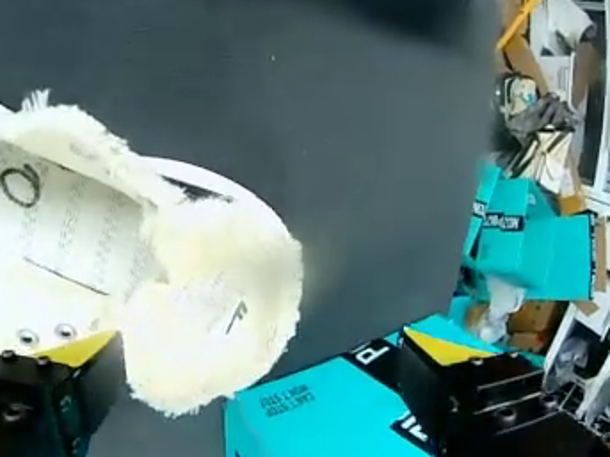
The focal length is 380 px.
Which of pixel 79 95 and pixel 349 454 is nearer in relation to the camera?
pixel 79 95

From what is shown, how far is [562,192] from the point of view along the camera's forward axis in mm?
1469

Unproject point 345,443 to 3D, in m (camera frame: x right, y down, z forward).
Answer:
(0.036, 0.169, 0.259)

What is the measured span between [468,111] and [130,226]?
34.5cm

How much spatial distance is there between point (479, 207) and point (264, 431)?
3.835ft

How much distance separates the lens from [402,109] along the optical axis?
0.305 meters

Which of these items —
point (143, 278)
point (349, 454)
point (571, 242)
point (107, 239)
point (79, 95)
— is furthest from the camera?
point (571, 242)

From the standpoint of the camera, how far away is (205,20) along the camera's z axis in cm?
19.2

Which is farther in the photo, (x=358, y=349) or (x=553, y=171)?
(x=553, y=171)

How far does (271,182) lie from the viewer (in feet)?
0.841

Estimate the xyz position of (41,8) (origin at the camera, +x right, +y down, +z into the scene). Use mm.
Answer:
(-138, -118, 137)

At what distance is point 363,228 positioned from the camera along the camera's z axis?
32.4 cm

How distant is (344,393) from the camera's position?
313 millimetres

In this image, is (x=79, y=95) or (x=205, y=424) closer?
(x=79, y=95)

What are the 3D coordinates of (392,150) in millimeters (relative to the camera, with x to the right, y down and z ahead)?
(76, -67, 313)

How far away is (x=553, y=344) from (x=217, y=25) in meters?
2.250

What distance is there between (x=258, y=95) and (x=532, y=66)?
189.8 cm

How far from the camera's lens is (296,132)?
0.254m

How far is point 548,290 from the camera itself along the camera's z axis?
139.4 cm

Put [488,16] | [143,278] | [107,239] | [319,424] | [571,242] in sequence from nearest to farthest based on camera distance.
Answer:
[107,239]
[143,278]
[319,424]
[488,16]
[571,242]

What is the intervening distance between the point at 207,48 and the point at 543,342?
2328 mm

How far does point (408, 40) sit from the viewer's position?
0.285 metres

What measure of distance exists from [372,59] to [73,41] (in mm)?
215
